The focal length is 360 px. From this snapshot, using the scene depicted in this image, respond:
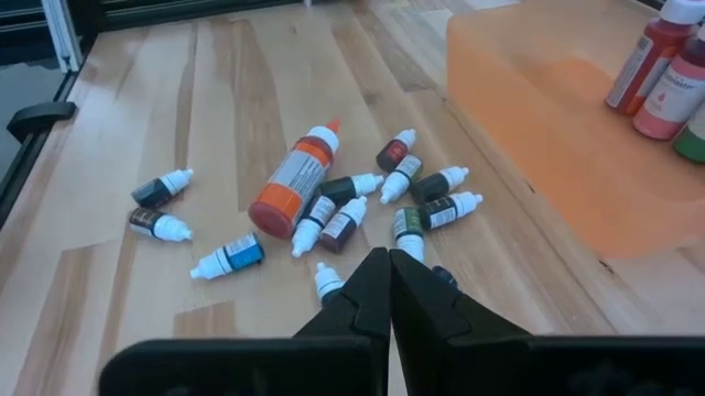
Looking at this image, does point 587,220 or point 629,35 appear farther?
point 629,35

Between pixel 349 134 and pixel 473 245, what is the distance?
0.153m

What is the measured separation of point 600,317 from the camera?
8.35 inches

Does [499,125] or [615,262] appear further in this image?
[499,125]

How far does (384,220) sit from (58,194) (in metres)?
0.279

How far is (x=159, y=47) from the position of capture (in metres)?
0.477

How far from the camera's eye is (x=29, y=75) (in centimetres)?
44.4

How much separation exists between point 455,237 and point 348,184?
3.41 inches

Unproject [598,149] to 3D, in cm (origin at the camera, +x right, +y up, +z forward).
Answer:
(21.2, 4.4, 30.6)

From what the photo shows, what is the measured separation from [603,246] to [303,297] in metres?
0.203

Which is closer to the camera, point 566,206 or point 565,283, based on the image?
point 565,283

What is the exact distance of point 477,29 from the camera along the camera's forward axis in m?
0.353

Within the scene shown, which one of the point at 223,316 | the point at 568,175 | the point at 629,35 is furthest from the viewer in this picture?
the point at 629,35

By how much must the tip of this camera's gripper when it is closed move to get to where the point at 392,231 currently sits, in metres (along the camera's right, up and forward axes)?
(0.018, -0.005, 0.152)

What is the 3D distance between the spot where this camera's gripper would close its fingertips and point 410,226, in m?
0.135

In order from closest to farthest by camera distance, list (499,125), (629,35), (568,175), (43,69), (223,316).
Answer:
(223,316) < (568,175) < (499,125) < (629,35) < (43,69)

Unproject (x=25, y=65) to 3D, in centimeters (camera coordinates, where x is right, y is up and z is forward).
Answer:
(-42.8, 17.6, 46.3)

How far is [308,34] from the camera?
478 millimetres

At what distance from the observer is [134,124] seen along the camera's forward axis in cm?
36.4

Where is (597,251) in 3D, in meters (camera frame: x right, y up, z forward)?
(0.166, -0.035, 0.241)

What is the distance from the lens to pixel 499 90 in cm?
29.3

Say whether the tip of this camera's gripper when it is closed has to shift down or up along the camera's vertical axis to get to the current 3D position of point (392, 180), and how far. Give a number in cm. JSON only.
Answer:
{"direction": "up", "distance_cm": 3.3}

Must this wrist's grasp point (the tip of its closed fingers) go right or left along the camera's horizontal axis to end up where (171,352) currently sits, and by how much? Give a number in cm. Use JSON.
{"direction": "left", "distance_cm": 2.8}

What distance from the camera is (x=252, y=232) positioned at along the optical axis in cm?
26.6

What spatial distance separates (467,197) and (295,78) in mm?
250

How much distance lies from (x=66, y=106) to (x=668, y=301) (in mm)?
553

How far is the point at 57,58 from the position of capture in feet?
1.544
